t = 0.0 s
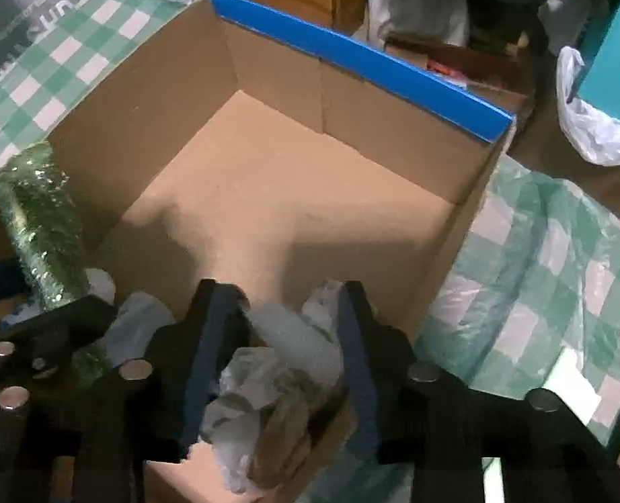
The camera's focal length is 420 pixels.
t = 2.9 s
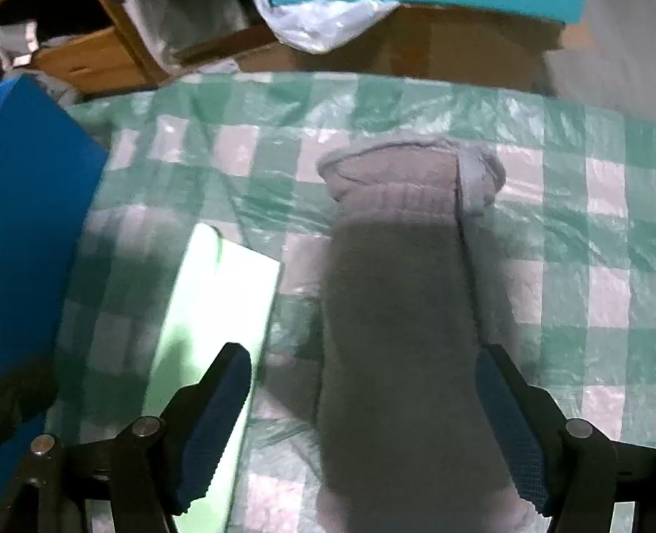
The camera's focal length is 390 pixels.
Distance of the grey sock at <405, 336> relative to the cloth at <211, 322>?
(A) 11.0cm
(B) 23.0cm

(A)

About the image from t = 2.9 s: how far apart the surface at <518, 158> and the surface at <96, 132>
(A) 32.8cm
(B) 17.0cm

(A)

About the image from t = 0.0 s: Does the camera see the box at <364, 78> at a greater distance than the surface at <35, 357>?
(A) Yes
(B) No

(A)

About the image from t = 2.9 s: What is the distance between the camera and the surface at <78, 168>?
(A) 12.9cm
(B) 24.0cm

(B)

